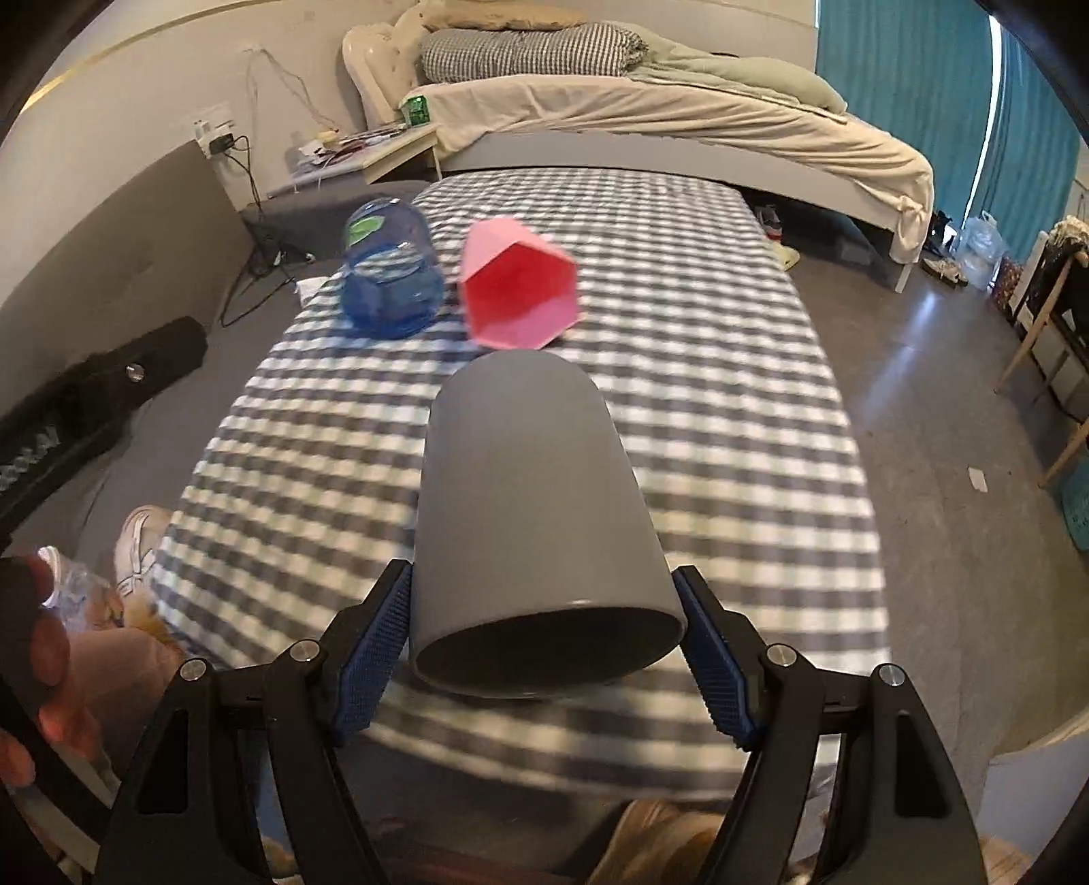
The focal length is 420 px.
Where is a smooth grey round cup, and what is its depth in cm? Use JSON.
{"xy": [542, 585], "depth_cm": 7.9}
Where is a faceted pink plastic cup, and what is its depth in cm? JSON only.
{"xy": [516, 284], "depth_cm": 20.9}
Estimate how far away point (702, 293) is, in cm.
26.6
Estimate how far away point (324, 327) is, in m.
0.27
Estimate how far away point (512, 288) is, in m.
0.21
